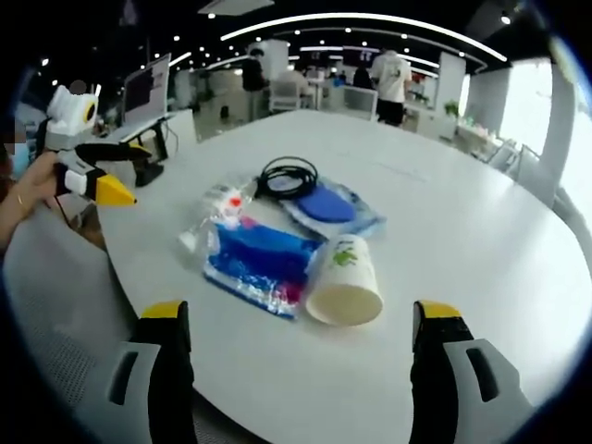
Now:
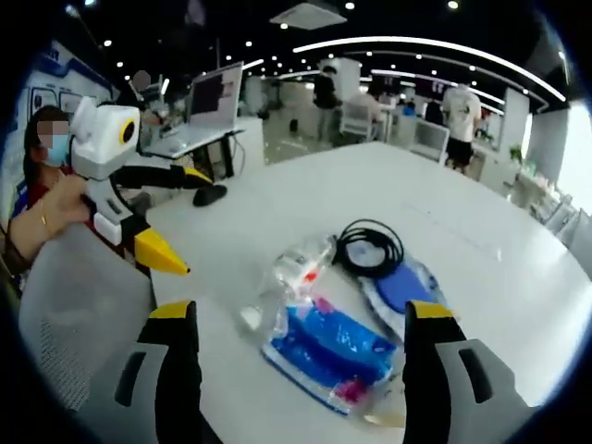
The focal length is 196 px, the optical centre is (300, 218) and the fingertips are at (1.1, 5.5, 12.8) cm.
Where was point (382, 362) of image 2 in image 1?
[311, 253]
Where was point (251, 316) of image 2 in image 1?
[188, 239]
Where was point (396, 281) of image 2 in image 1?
[316, 199]
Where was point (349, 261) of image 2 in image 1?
[269, 190]
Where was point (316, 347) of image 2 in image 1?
[248, 253]
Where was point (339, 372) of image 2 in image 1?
[274, 274]
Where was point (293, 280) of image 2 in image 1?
[219, 203]
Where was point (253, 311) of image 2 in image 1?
[189, 234]
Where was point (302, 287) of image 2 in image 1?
[229, 209]
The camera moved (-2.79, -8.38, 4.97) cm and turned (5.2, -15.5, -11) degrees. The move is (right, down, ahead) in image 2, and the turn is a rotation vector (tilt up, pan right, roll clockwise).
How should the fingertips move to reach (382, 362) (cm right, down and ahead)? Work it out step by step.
Same point in image 1: (311, 253)
Lens distortion: too large to triangulate
Depth by eye ≈ 14.7 cm
Right of the camera ≈ 8.4 cm
Down from the camera ≈ 14.7 cm
From the fingertips = (right, down, depth) − fingertips = (8.4, 14.7, 14.7) − (1.1, 5.5, 12.8) = (7.3, 9.2, 1.9) cm
Between the fingers? no
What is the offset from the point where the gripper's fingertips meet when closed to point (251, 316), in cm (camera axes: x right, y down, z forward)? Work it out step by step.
Same point in image 1: (188, 239)
Lens distortion: too large to triangulate
Depth by eye ≈ 19.3 cm
Right of the camera ≈ -5.4 cm
Down from the camera ≈ 10.9 cm
From the fingertips = (right, down, depth) − fingertips = (-5.4, 10.9, 19.3) − (1.1, 5.5, 12.8) = (-6.5, 5.4, 6.5) cm
Between the fingers? no
